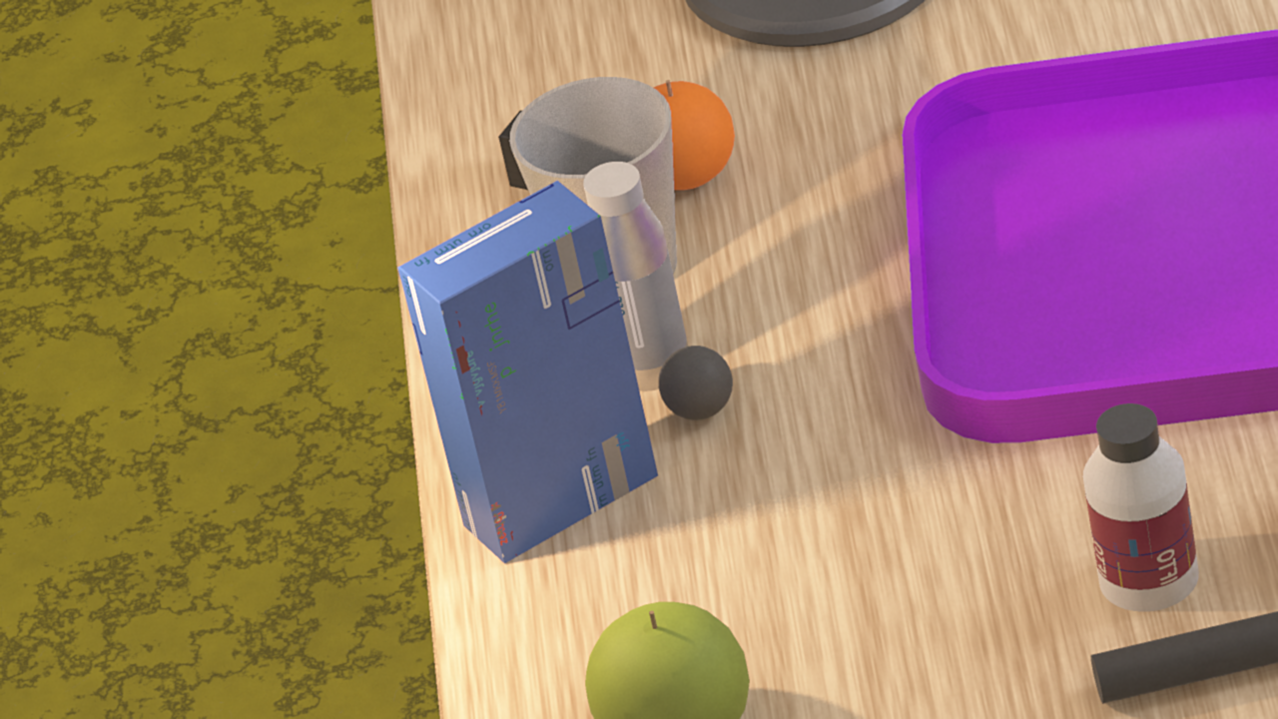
[INFO] the box @ (529,370) camera depth: 2.74 m
[INFO] viewer distance to the bottle @ (1139,512): 2.64 m
[INFO] the ball @ (695,382) range from camera: 2.83 m
[INFO] the point at (332,70) depth: 4.40 m
[INFO] camera-to-point at (1008,322) distance: 2.87 m
